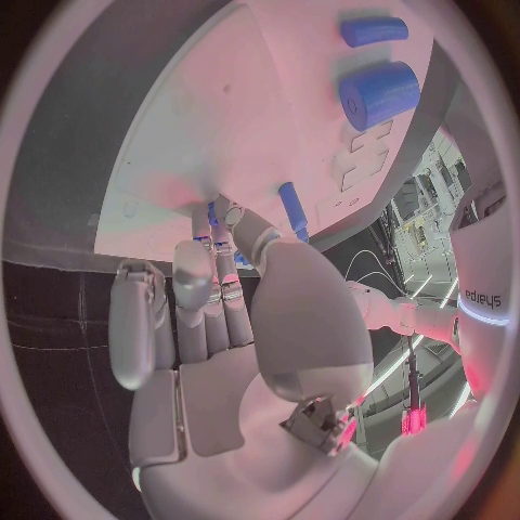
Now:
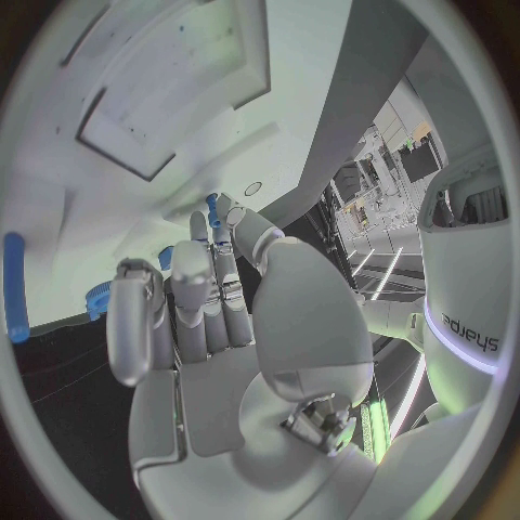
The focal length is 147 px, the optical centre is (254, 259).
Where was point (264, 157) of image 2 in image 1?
[362, 186]
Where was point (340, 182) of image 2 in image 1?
[399, 199]
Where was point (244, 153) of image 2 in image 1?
[356, 184]
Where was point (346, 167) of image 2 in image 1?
[405, 183]
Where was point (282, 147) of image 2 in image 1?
[370, 181]
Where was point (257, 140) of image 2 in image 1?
[362, 179]
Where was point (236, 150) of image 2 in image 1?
[355, 183]
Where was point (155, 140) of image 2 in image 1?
[349, 180]
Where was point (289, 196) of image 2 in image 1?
[364, 209]
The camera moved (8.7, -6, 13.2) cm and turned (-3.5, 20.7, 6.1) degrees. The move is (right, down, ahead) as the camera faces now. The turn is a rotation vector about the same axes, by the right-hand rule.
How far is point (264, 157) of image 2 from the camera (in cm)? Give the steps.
In image 1: (362, 186)
Lens distortion: too large to triangulate
Depth ≈ 12.6 cm
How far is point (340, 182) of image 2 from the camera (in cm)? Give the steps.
In image 1: (399, 199)
Lens distortion: too large to triangulate
Depth ≈ 172.2 cm
